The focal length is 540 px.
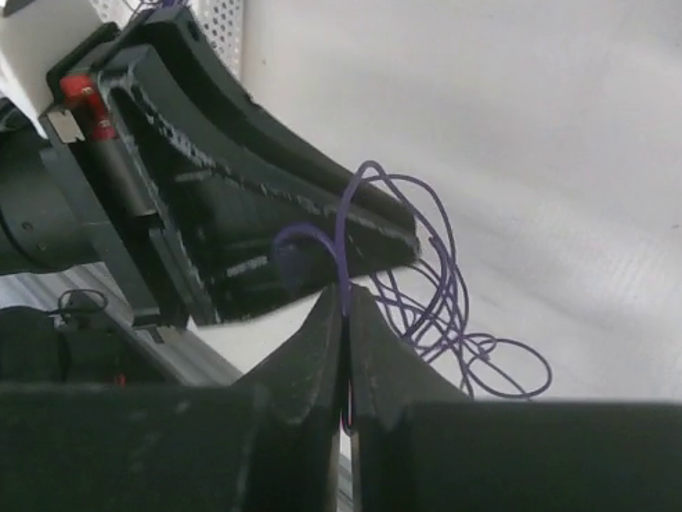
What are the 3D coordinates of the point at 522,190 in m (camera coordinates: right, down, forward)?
(0.129, -0.047, 0.381)

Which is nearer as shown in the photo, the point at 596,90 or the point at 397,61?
the point at 596,90

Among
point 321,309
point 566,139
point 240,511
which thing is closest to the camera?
point 240,511

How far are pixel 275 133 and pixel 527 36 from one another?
275 mm

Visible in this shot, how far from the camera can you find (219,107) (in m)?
0.191

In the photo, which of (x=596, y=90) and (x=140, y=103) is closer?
(x=140, y=103)

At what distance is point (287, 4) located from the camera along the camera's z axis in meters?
0.519

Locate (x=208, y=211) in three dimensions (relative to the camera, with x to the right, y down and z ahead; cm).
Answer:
(-4.6, -1.6, 18.7)

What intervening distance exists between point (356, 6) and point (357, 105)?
0.095 metres

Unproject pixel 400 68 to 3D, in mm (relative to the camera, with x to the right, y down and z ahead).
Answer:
(50, -157, 445)

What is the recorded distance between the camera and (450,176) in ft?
1.350

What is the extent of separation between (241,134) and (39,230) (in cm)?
7.7

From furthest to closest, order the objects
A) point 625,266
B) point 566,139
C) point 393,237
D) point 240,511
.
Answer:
point 566,139, point 625,266, point 393,237, point 240,511

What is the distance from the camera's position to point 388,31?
45.5 centimetres

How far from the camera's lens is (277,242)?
0.195 meters

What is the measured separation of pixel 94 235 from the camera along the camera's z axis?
17.5cm

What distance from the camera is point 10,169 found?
0.182 m

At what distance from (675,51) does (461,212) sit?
0.567 feet

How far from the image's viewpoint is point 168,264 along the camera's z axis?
189mm

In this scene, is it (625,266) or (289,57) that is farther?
(289,57)

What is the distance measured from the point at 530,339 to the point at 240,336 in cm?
26.5

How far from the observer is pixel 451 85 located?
1.373 feet

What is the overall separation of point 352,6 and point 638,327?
0.353 metres
